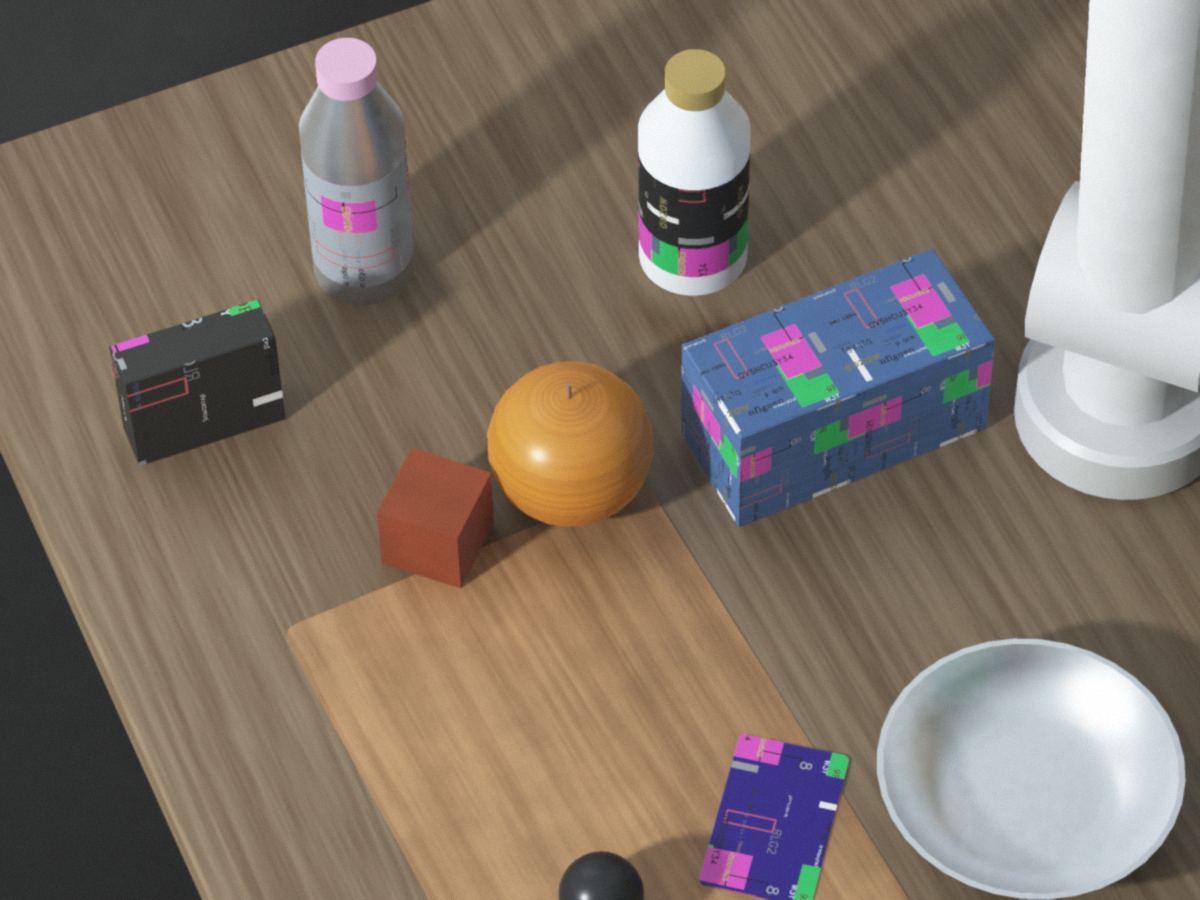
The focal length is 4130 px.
**Question:** Check whether the width of the bottle at (356, 179) is under 0.028 metres.
**Answer:** No.

**Question:** Check whether the width of the box at (198, 382) is under 0.057 metres.
**Answer:** No.

